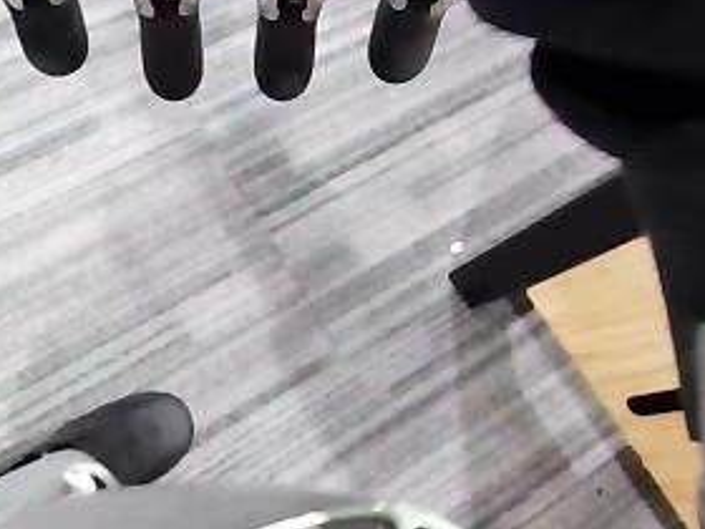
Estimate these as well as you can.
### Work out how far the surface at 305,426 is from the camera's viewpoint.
roughly 24.2 in

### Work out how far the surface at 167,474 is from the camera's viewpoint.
roughly 22.5 in

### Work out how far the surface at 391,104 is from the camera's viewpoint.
roughly 29.3 in

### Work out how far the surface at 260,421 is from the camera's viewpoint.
roughly 23.8 in

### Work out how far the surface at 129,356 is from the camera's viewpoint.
roughly 23.2 in

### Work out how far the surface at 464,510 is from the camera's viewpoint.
roughly 24.7 in

